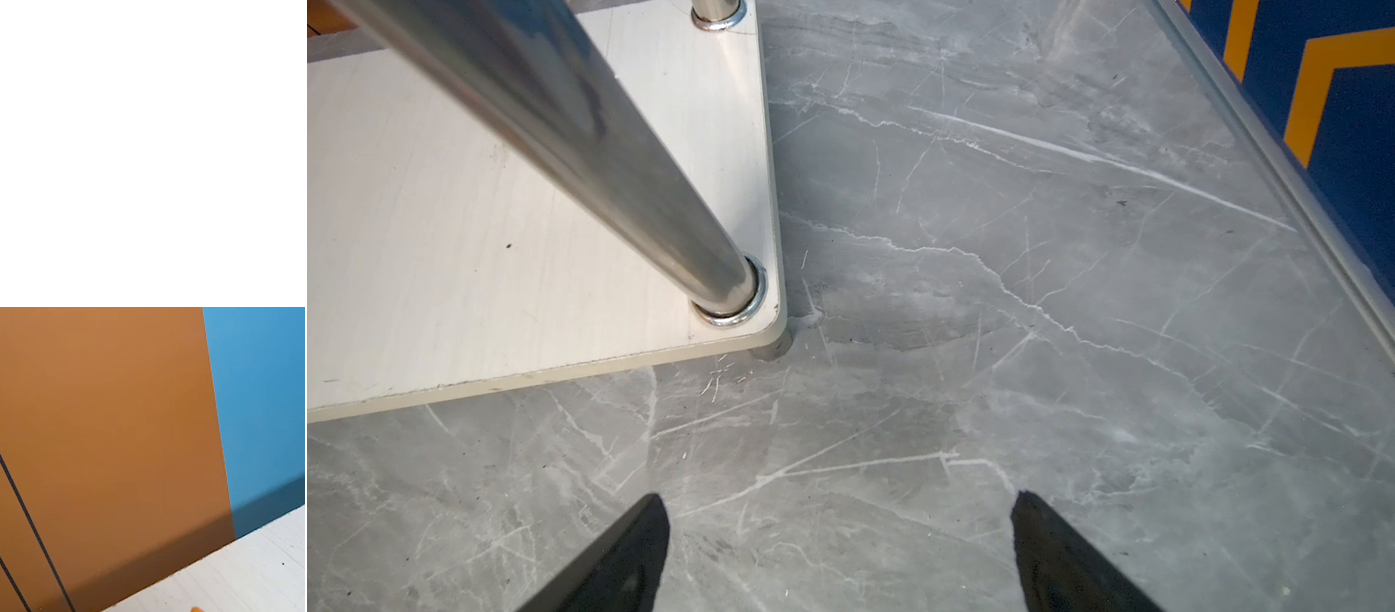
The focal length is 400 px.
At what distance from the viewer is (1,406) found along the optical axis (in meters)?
0.349

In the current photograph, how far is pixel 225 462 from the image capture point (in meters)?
0.449

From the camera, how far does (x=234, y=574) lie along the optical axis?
0.203m

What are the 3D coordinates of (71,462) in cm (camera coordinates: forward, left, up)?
(38.2, 6.8, -0.6)

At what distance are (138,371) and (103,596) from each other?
22.1 centimetres

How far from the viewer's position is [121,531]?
0.422 metres

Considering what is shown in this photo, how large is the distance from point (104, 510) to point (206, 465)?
116mm

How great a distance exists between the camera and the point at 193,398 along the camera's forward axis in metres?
0.411

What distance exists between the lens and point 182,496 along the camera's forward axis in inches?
17.27

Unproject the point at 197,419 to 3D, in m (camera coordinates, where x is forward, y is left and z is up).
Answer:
(0.419, -0.048, 0.036)

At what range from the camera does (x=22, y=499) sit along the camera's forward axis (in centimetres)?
37.6

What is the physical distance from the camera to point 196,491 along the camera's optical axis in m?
0.444

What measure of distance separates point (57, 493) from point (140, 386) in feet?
0.385

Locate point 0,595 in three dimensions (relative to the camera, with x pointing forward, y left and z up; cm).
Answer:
(39.3, 13.6, -11.9)

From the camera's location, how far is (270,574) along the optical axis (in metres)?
0.197
